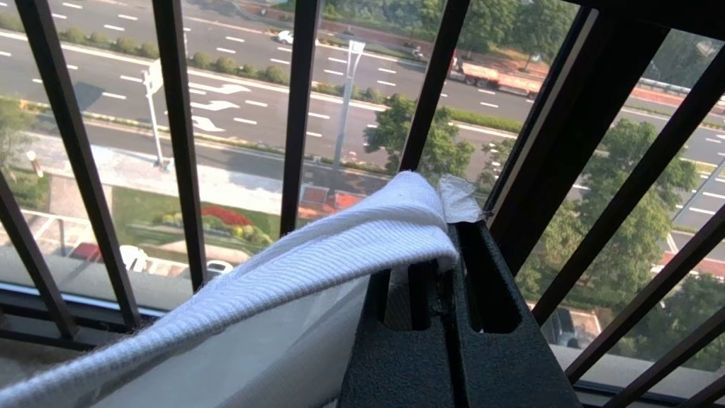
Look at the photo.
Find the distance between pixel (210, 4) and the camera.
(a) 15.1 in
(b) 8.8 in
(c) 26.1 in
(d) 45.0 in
a
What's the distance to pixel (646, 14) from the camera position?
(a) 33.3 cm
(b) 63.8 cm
a
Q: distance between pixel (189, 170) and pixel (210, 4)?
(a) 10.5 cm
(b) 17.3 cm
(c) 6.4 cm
b
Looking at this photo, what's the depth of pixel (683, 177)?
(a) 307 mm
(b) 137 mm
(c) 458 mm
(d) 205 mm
c
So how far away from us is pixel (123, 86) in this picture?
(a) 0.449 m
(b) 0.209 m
a
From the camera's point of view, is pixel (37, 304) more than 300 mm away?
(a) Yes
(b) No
a
